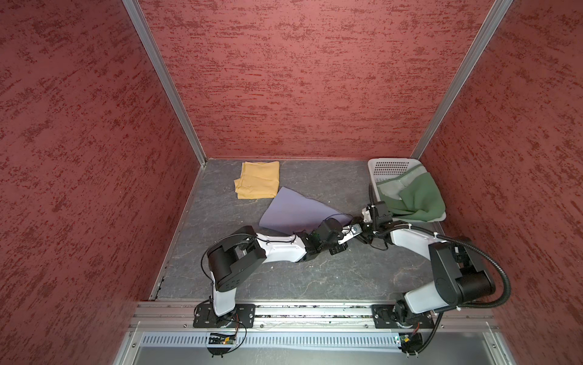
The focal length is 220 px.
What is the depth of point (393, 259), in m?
0.90
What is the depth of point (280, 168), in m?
1.20
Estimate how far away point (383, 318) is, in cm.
74.8
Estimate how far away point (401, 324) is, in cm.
72.4
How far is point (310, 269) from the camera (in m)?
0.86
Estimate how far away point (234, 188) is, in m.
1.09
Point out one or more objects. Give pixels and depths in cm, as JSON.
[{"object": "white plastic basket", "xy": [379, 169], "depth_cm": 114.4}]
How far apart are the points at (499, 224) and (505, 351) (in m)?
0.40
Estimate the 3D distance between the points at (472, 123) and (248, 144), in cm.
102.3
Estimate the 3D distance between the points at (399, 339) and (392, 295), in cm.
13.1
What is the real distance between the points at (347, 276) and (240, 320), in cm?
41.0
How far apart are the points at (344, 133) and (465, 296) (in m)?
0.85
